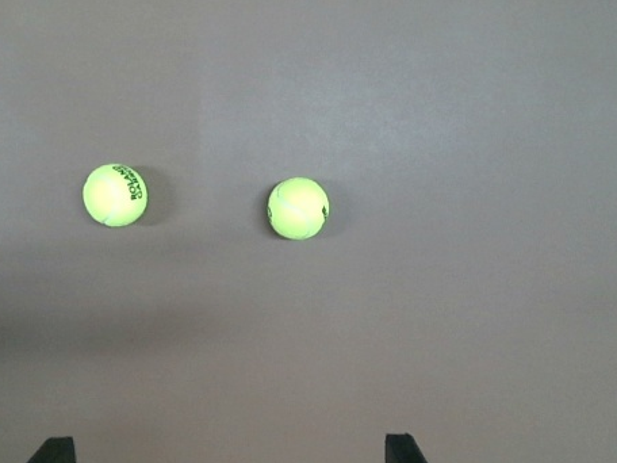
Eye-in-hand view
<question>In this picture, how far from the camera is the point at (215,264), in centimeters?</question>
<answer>Approx. 61.6 cm.</answer>
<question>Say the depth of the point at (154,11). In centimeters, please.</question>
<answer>Approx. 57.7 cm.</answer>
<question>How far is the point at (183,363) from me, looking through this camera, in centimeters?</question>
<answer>Approx. 62.4 cm.</answer>
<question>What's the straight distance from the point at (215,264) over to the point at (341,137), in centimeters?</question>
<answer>Approx. 20.9 cm.</answer>
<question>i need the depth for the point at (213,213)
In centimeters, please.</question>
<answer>Approx. 60.9 cm.</answer>
